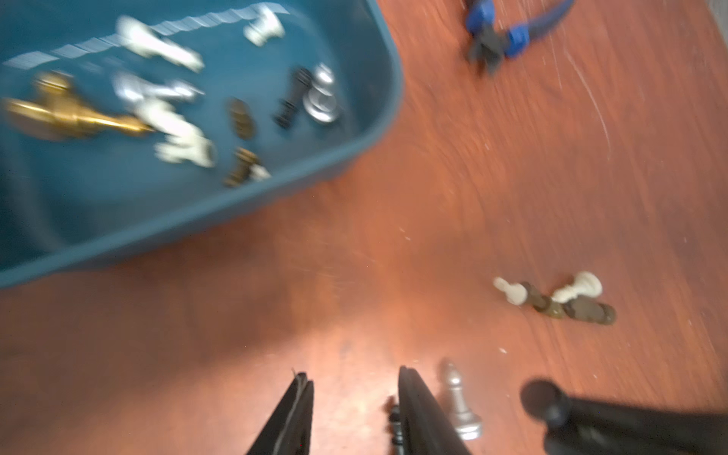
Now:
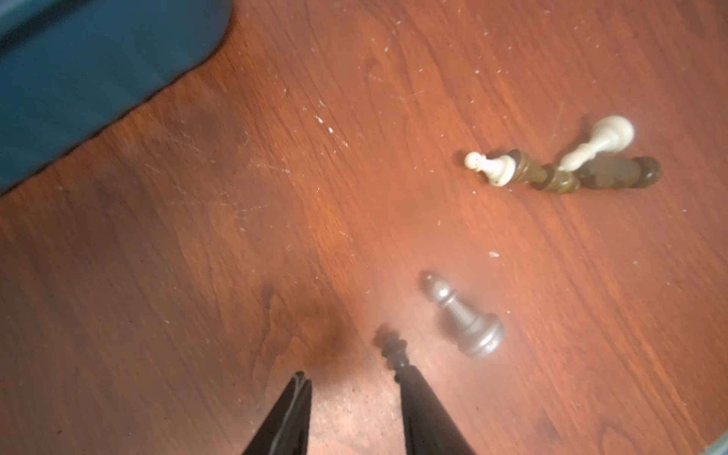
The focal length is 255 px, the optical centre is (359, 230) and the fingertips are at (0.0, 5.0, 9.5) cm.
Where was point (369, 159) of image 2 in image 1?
[429, 264]
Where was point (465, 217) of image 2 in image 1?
[487, 320]
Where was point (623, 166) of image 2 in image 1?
[593, 308]
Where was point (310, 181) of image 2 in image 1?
[389, 272]
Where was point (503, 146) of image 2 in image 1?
[518, 276]
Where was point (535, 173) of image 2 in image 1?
[537, 300]
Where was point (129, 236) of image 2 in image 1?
[256, 285]
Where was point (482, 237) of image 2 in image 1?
[496, 336]
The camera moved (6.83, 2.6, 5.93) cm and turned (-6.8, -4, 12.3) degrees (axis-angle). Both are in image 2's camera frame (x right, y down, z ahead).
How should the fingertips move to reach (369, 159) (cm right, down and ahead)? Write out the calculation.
Match in image 1: (429, 264)
Lens distortion: small
With the camera's turn undone = (429, 264) rotated by (6.8, 4, -12.3) degrees = (451, 216)
Disparity in x = 451 - 369 = 82 px
Pixels from centre = 451 - 359 = 92 px
Depth = (focal length × move right - pixels from centre × move ahead) / disparity = (255 × 6.83 - 92 × 5.93) / 82 = (1741.65 - 545.56) / 82 = 1196.09 / 82 = 14.6 cm
Right of the camera ≈ 0.5 cm
Down from the camera ≈ -3.8 cm
From the fingertips = (right, down, depth) - fingertips = (0.5, -3.8, 14.6) - (0.0, 5.0, 9.5) = (0.5, -8.8, 5.1) cm
Between the fingers? no
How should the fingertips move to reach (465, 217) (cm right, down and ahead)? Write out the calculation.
Match in image 1: (487, 320)
Lens distortion: small
With the camera's turn undone = (487, 320) rotated by (6.8, 4, -12.3) degrees = (519, 259)
Disparity in x = 519 - 465 = 54 px
Pixels from centre = 519 - 359 = 160 px
Depth = (focal length × move right - pixels from centre × move ahead) / disparity = (255 × 6.83 - 160 × 5.93) / 54 = (1741.65 - 948.8) / 54 = 792.85 / 54 = 14.7 cm
Right of the camera = (x - centre x) × depth / focal length = (465 - 359) × 14.7 / 255 = 6.1 cm
Down from the camera = (y - centre y) × depth / focal length = (217 - 230) × 14.7 / 255 = -0.7 cm
From the fingertips = (right, down, depth) - fingertips = (6.1, -0.7, 14.7) - (0.0, 5.0, 9.5) = (6.1, -5.7, 5.2) cm
Between the fingers? no
